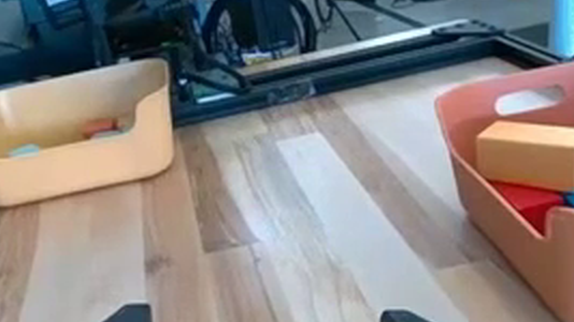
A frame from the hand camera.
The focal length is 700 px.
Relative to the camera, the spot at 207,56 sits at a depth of 77.4 centimetres.
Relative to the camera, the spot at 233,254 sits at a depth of 48.6 centimetres.
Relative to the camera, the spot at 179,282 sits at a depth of 46.2 centimetres.
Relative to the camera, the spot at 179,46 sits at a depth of 74.4 centimetres.
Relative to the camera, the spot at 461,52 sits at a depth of 82.3 centimetres.
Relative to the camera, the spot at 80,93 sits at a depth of 71.5 centimetres.
